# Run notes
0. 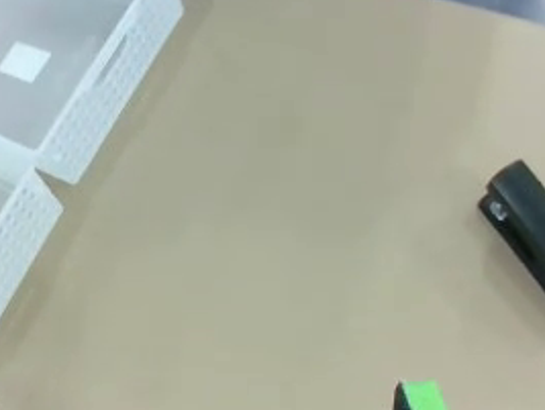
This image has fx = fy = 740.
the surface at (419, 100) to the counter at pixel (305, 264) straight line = 15.5 centimetres
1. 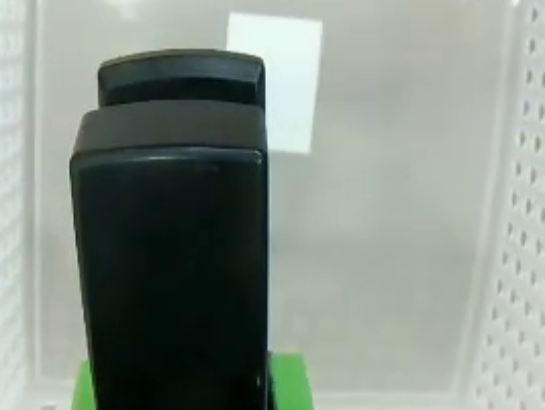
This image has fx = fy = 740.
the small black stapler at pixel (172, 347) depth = 10.8 centimetres
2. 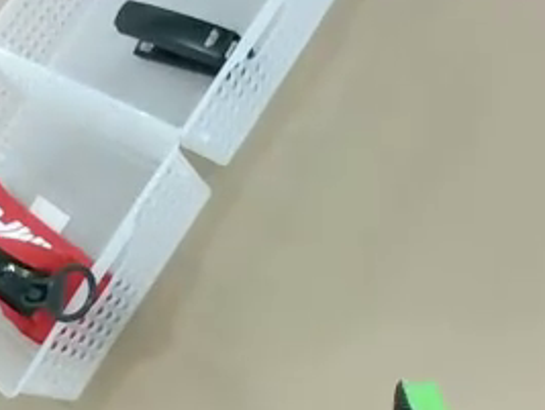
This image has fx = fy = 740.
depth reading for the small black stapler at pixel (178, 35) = 59.1 centimetres
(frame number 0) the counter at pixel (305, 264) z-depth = 52.8 centimetres
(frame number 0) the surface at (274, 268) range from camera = 53.3 centimetres
